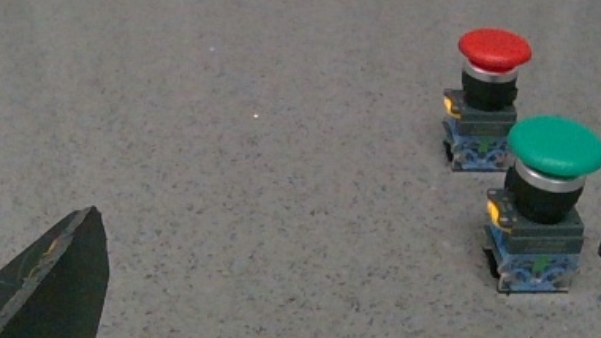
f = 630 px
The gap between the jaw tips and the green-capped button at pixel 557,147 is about 18.7 cm.
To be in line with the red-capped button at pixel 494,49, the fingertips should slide 10.2 cm right.
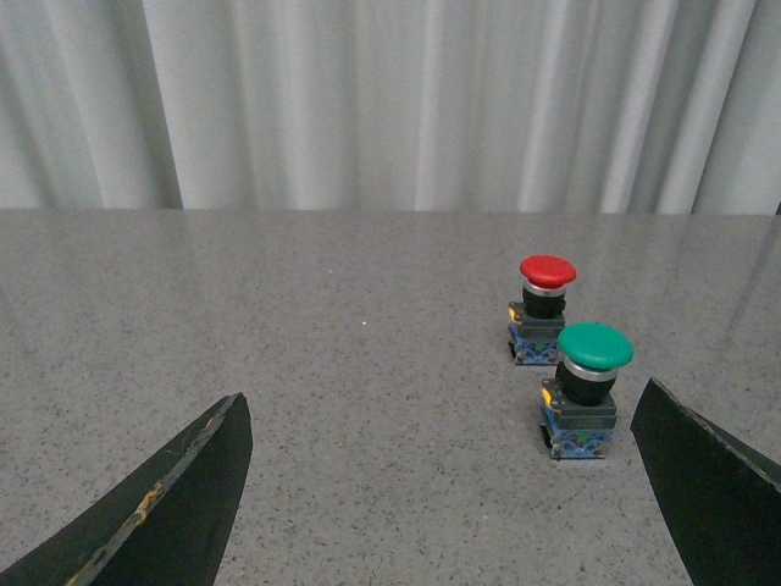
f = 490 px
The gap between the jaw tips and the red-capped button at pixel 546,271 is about 25.8 cm.
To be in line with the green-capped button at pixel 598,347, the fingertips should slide 10.2 cm right.
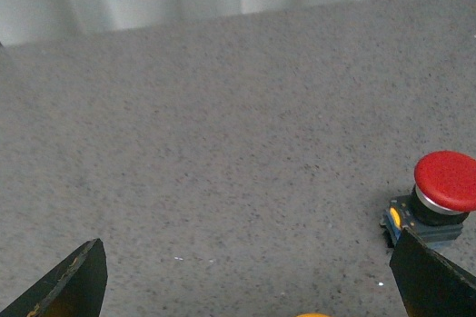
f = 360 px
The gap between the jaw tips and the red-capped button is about 15.4 cm.
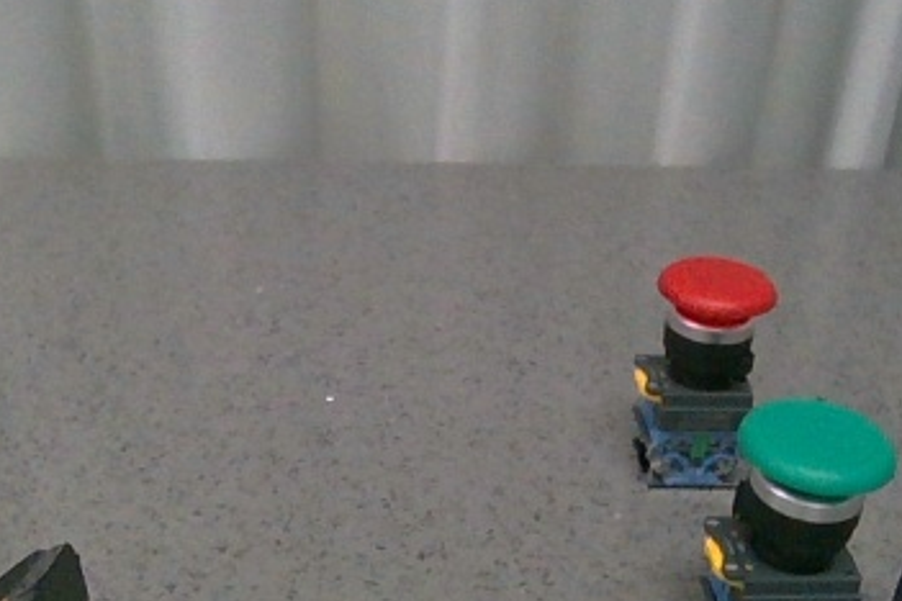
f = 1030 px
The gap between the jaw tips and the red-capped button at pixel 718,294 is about 25.7 cm.
